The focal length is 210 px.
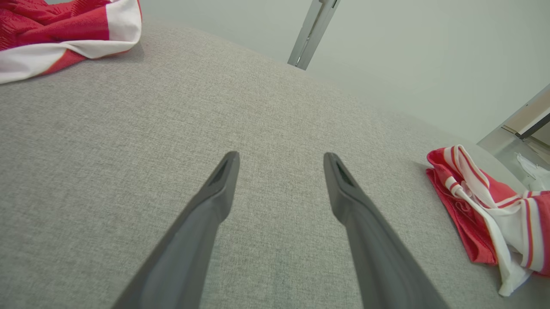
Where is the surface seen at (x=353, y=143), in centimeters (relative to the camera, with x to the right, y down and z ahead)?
(10.3, -0.5, 27.6)

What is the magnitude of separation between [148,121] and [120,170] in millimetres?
54

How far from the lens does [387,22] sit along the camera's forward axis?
2.162 ft

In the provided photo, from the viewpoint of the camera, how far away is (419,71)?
765 millimetres

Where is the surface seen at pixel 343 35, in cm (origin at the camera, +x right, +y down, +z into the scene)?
(22.7, -37.2, 68.9)

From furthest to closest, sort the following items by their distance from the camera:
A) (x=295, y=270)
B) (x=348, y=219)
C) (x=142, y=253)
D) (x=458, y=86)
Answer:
1. (x=458, y=86)
2. (x=295, y=270)
3. (x=142, y=253)
4. (x=348, y=219)

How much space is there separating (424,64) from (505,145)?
9.205ft

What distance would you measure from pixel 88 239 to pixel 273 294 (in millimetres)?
122

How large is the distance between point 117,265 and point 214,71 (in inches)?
9.38

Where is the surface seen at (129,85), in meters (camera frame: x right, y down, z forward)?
(-0.148, -0.064, 0.210)

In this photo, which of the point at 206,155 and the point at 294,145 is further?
the point at 294,145

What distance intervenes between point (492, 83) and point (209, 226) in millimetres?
1173

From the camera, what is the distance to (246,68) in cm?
32.1

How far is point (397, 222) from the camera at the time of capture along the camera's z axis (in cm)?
21.1

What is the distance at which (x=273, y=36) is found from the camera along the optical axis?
2.275 ft

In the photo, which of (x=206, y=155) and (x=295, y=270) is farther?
(x=206, y=155)

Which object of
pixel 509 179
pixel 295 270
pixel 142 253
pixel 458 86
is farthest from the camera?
pixel 458 86

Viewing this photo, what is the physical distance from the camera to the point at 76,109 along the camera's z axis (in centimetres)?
17.1

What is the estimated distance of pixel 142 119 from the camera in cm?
18.7

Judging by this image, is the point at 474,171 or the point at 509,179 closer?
the point at 474,171

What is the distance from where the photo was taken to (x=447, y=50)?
0.711 m

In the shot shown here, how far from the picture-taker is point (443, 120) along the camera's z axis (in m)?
0.911

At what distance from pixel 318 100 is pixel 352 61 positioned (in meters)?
0.521
